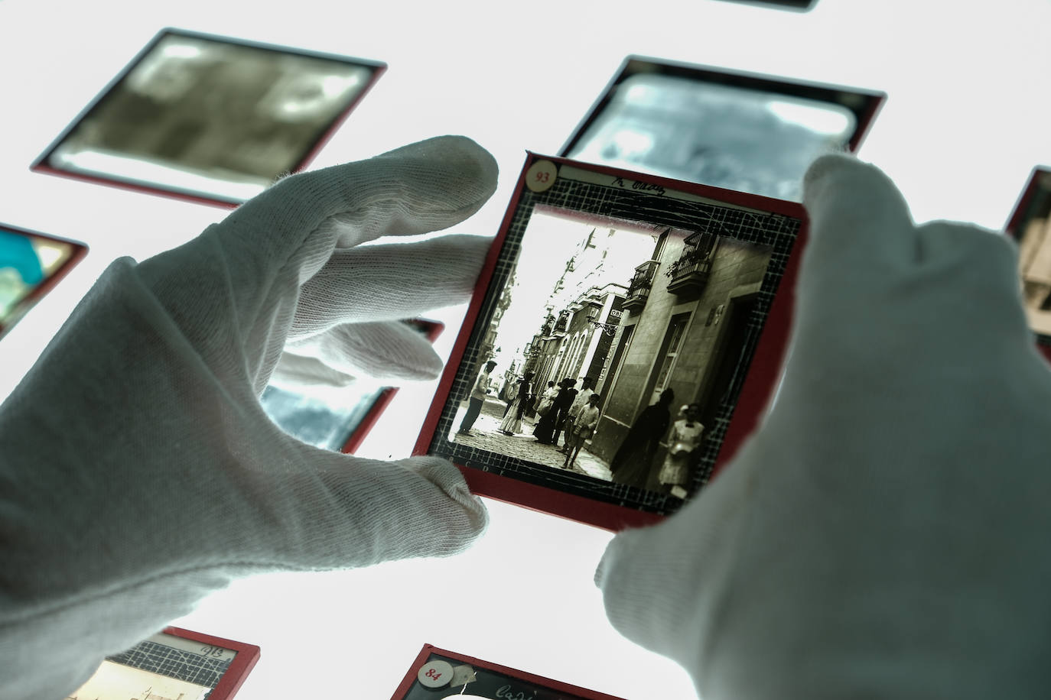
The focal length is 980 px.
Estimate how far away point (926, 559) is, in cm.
17.8
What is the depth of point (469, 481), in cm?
29.1
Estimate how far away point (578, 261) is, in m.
0.30
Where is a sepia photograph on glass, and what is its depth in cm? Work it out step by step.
Position in the image: (613, 341)
Opposite edges: (496, 495), (727, 193)
Apparent span = sqrt((727 - 496)^2 + (495 - 193)^2) = 380 px
Actual span ≈ 11.4 cm
Distance = focal length * actual span / apparent span = 980 * 11.4 / 380 = 29.4 cm
